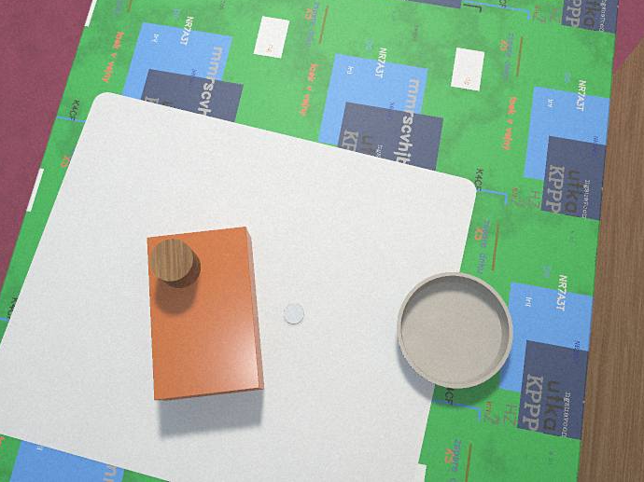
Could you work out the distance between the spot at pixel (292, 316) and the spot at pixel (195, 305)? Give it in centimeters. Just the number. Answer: 10.4
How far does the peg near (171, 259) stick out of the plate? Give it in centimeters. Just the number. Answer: 3.8
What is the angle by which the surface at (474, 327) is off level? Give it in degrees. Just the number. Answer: 0
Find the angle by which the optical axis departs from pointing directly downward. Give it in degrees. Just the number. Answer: 14
